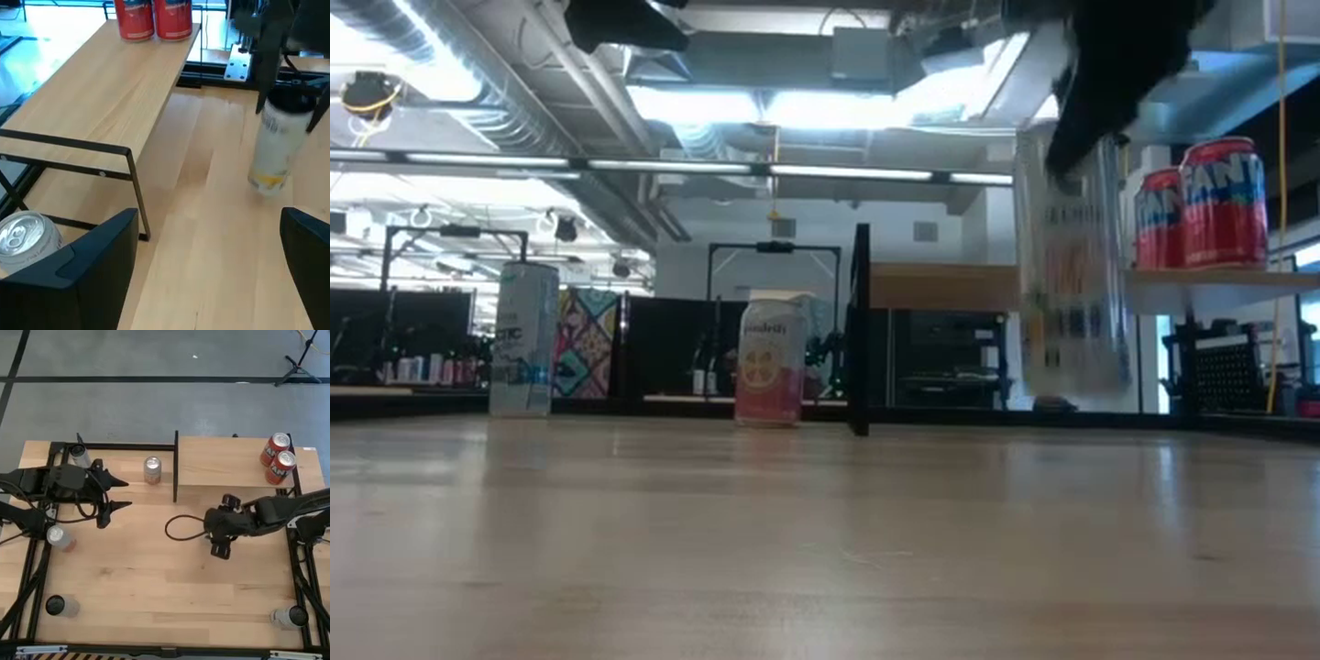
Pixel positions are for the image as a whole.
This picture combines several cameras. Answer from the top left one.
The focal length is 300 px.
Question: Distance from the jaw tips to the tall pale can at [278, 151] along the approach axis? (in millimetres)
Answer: About 251 mm.

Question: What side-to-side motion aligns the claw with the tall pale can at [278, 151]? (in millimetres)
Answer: 109 mm right.

